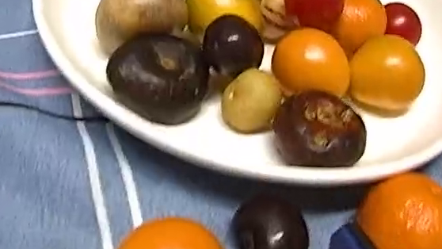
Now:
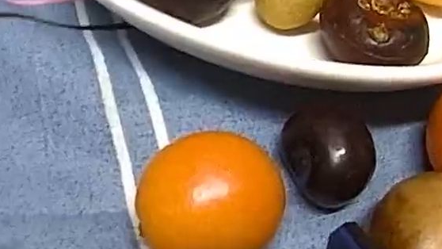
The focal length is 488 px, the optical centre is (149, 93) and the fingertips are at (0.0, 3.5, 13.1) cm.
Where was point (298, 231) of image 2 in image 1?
out of view
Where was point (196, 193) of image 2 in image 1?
out of view
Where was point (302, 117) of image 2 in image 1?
[250, 208]
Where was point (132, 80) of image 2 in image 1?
[115, 170]
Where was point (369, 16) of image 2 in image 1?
[313, 125]
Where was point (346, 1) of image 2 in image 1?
[294, 114]
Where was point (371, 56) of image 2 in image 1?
[311, 159]
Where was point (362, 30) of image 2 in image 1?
[305, 137]
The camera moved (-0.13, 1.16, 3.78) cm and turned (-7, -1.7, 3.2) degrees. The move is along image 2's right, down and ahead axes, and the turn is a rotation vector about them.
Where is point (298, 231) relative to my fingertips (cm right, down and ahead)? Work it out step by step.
Same point in image 1: out of view, so can't triangulate
Depth by eye ≈ 13.7 cm
Right of the camera ≈ 4.4 cm
Down from the camera ≈ 4.1 cm
Offset = (right, down, depth) - fingertips = (4.4, 4.1, 13.7) - (0.0, 3.5, 13.1) = (4.4, 0.6, 0.6) cm
Is that point where the fingertips would close? maybe
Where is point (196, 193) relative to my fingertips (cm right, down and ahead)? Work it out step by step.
Same point in image 1: out of view, so can't triangulate
Depth by eye ≈ 11.2 cm
Right of the camera = (x - centre x) * depth / focal length = (196 - 149) * 11.2 / 488 = 1.1 cm
Down from the camera = (y - centre y) * depth / focal length = (193 - 93) * 11.2 / 488 = 2.3 cm
Offset = (right, down, depth) - fingertips = (1.1, 2.3, 11.2) - (0.0, 3.5, 13.1) = (1.1, -1.2, -1.9) cm
Is that point where the fingertips would close? maybe
